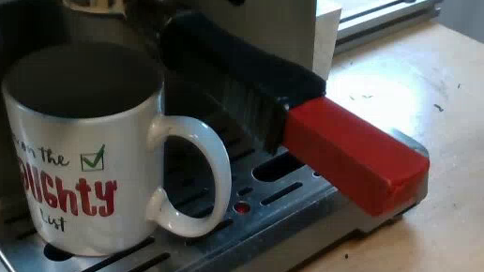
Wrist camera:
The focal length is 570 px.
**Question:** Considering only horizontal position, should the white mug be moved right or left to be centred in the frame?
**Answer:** right

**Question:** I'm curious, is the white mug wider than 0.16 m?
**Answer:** No

